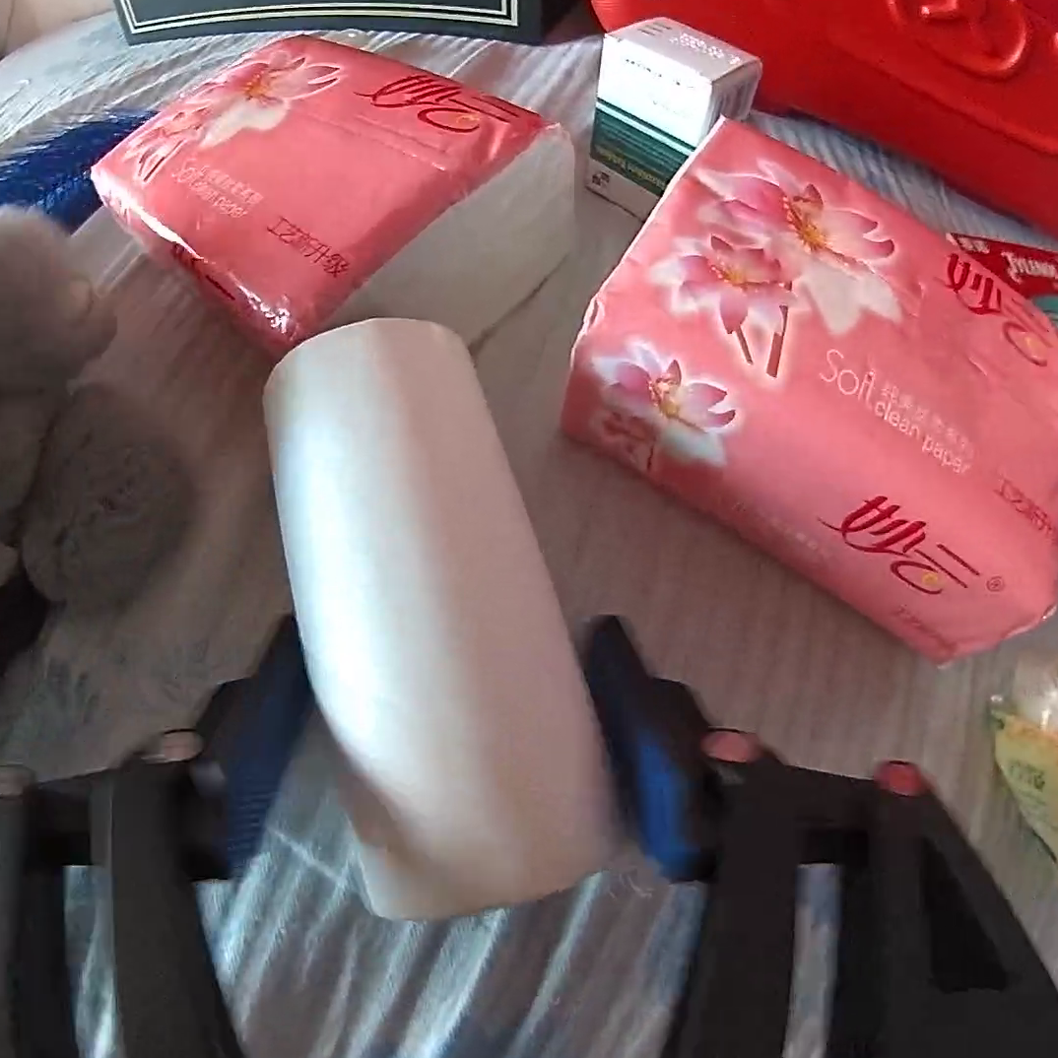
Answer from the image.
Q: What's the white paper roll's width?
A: ~4.1 centimetres.
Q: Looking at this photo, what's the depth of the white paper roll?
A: ~8.8 centimetres.
